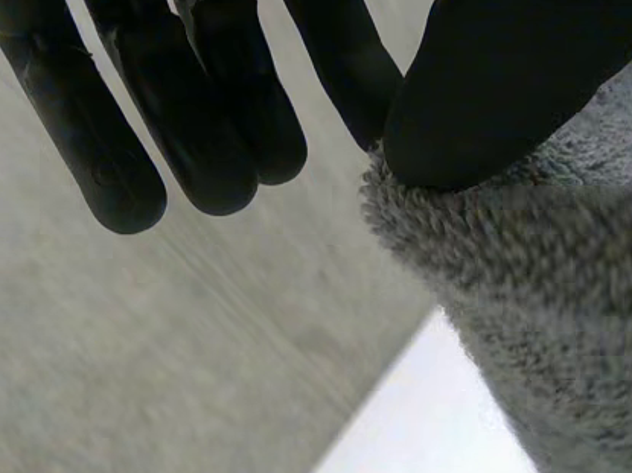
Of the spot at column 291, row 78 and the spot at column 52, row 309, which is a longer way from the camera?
the spot at column 291, row 78
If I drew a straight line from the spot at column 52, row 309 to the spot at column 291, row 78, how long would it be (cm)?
41.5 centimeters
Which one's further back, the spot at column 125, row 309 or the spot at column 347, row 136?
the spot at column 347, row 136
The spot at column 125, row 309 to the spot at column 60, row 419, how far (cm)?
13.3 centimeters
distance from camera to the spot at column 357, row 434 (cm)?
71.8 centimeters
